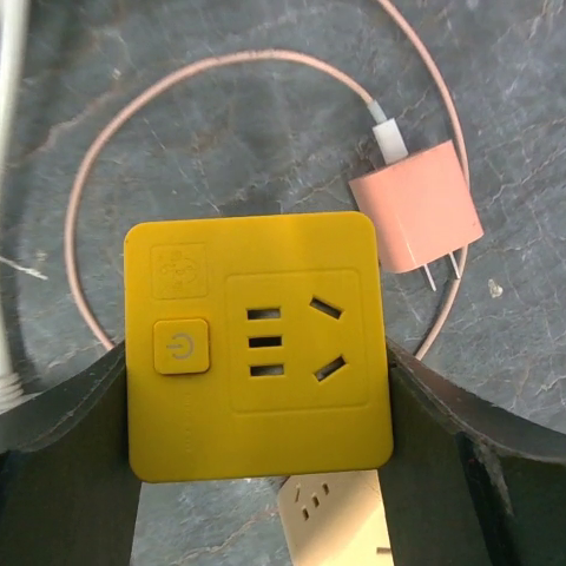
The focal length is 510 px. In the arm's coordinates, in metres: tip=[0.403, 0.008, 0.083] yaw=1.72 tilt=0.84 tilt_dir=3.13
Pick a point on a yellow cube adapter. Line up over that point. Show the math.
Yellow cube adapter: at (260, 283)
Where the gripper would land: (262, 342)
Offset right in the picture ≈ -0.006 m
Offset up in the picture ≈ 0.019 m
Picture right, in the arm's axes = (cos(yaw), sin(yaw)) = (cos(1.72), sin(1.72)) = (-0.149, 0.989)
Picture up, in the arm's axes = (-sin(yaw), cos(yaw)) = (-0.989, -0.149)
Move = offset right * picture right + offset up * picture up = -0.006 * (-0.149, 0.989) + 0.019 * (-0.989, -0.149) = (-0.018, -0.009) m
Target = tip + move = (0.403, 0.008) + (-0.018, -0.009) = (0.385, -0.001) m
Length of the move = sqrt((-0.018)^2 + (-0.009)^2) = 0.02012 m
Lined up before the move (within 0.02 m)? 0.02012 >= 0.02, so no
